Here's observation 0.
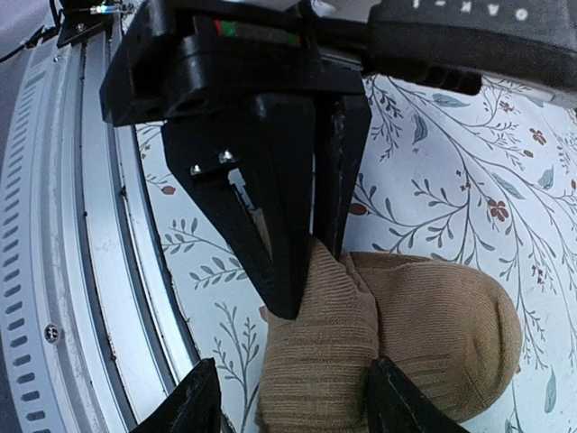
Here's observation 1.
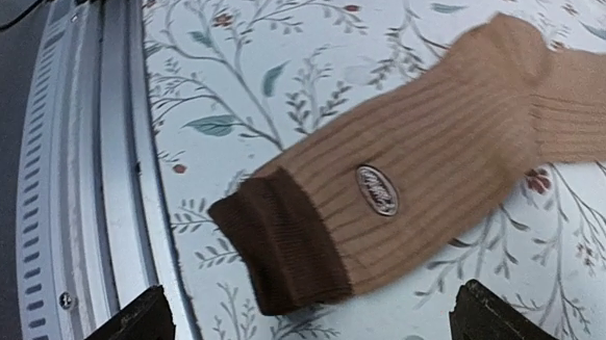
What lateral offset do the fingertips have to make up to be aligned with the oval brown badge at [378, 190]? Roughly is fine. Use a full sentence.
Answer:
The off-center distance of the oval brown badge at [378, 190] from the gripper centerline is 3 cm right.
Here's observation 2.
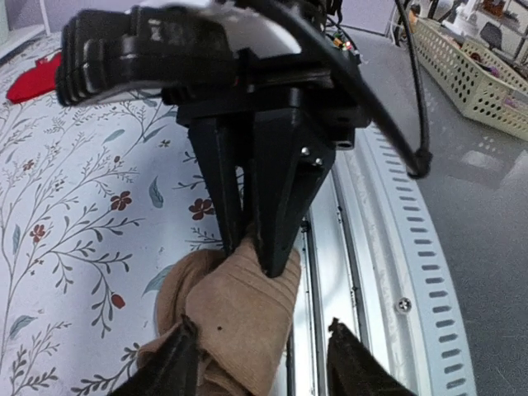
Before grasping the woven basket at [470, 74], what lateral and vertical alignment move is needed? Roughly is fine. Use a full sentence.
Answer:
To center the woven basket at [470, 74] on the tool axis, the gripper moves 31 cm right and 11 cm up.
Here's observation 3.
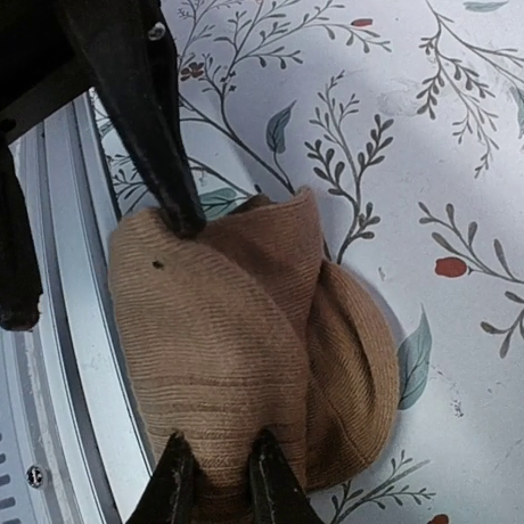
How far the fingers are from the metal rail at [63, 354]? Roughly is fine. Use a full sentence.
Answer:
From the end effector fingertips to the metal rail at [63, 354] it is 10 cm.
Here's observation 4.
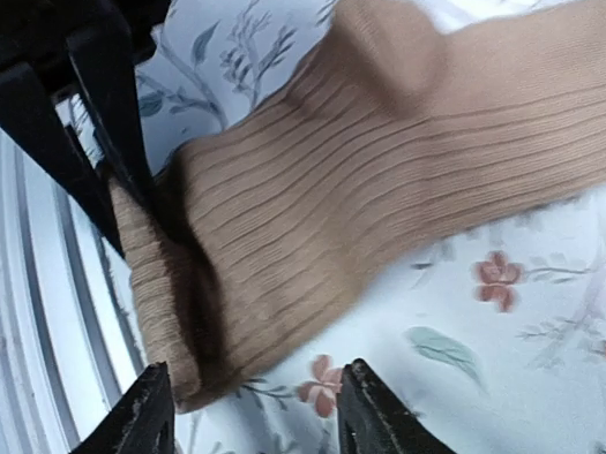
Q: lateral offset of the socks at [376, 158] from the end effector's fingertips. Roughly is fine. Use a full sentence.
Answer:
The left/right displacement of the socks at [376, 158] relative to the tool tip is 4 cm right.
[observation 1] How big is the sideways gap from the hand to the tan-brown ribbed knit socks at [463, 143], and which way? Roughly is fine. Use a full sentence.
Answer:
Lining my fingers up with the tan-brown ribbed knit socks at [463, 143] takes a sideways move of 7 cm right.
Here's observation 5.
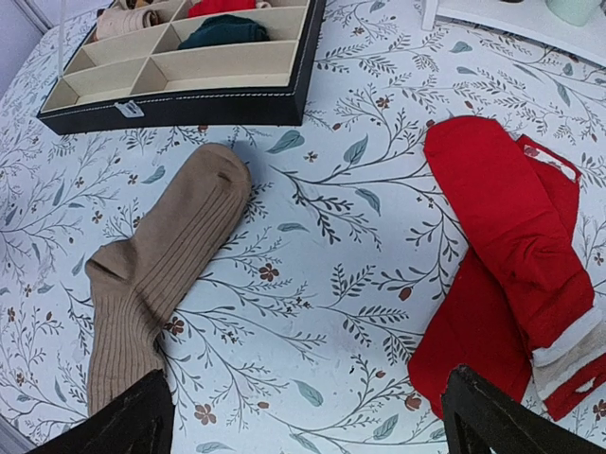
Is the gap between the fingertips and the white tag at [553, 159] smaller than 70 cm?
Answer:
Yes
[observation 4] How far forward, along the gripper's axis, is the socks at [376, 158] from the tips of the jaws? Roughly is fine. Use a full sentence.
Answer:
The forward distance from the fingertips along the gripper's axis to the socks at [376, 158] is 5 cm.
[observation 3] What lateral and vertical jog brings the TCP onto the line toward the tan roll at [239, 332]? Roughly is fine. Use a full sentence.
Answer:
To point right at the tan roll at [239, 332], I need to shift 0 cm right and 4 cm up.
